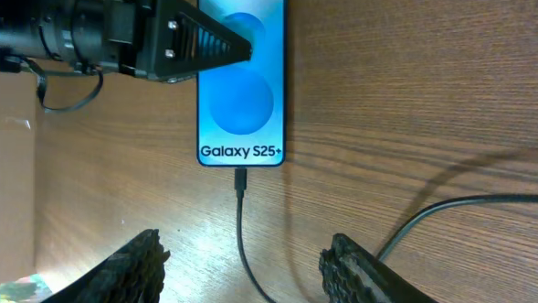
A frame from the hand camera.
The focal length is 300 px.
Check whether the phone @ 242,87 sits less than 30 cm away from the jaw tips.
Yes.
